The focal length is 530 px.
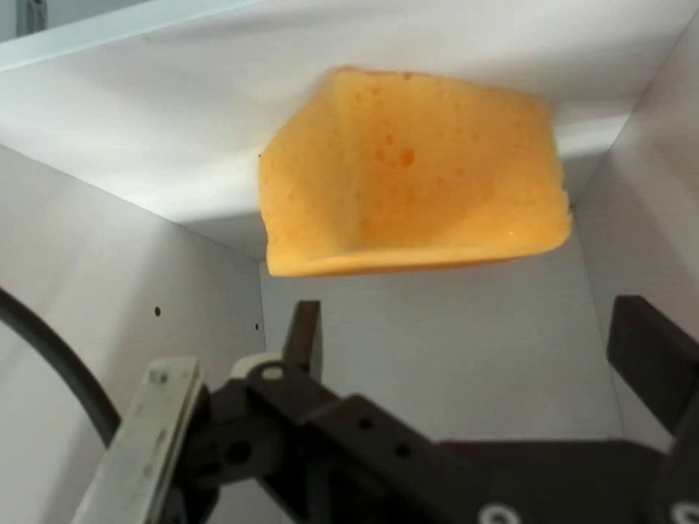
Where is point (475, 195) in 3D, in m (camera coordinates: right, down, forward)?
(0.046, -0.024, 0.191)

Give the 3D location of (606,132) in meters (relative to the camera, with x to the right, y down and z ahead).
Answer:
(0.124, -0.063, 0.253)

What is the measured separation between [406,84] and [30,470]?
0.637ft

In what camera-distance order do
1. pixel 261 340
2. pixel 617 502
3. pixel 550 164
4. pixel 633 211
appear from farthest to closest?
1. pixel 261 340
2. pixel 633 211
3. pixel 550 164
4. pixel 617 502

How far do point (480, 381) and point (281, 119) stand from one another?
251mm

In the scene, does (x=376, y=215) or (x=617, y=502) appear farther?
(x=376, y=215)

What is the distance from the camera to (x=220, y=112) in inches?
7.77

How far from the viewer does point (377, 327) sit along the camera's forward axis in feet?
1.31

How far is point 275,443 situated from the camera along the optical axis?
0.375ft

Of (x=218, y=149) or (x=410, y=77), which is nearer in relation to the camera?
(x=410, y=77)

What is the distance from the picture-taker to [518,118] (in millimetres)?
202

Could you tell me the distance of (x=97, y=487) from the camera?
8.4cm

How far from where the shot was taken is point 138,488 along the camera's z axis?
0.08 m

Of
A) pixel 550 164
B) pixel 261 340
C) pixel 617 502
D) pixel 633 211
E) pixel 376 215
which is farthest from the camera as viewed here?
pixel 261 340

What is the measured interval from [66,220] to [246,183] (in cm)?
8.0

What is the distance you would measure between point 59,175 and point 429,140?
155 millimetres

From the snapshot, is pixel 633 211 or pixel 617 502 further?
pixel 633 211

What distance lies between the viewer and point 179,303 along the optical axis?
12.23 inches

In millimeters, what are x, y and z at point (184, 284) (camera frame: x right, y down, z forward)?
(-96, 13, 318)

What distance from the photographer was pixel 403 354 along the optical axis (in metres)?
0.39

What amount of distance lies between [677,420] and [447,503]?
8.7 centimetres

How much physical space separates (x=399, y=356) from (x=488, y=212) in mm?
220

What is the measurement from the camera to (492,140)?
7.71 inches
